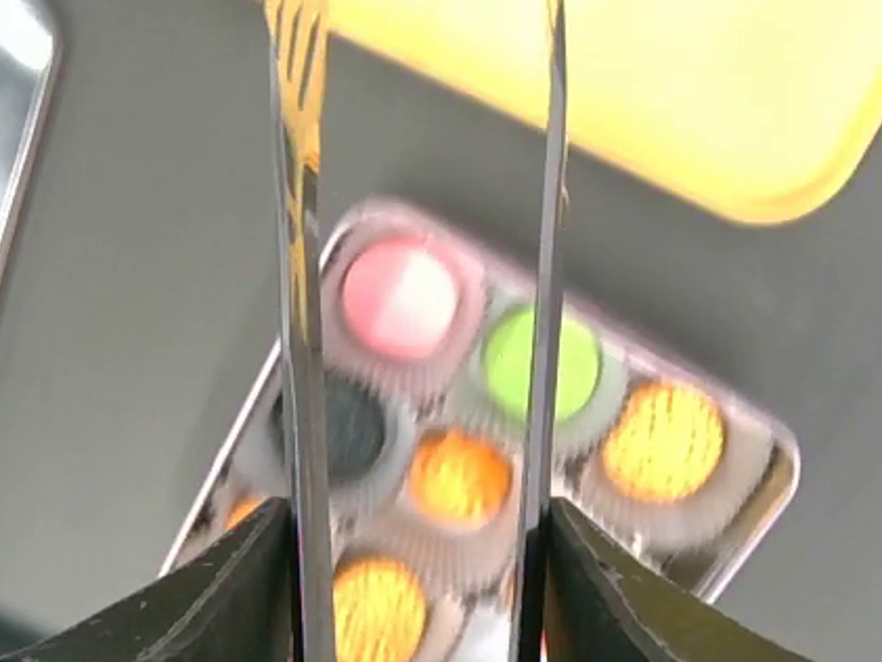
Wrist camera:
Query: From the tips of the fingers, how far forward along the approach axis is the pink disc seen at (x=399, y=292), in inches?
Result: 6.0 in more.
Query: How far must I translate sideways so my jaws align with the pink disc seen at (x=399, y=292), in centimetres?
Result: It comes to 1.0 cm left.
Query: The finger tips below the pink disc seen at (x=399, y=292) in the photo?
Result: Yes.
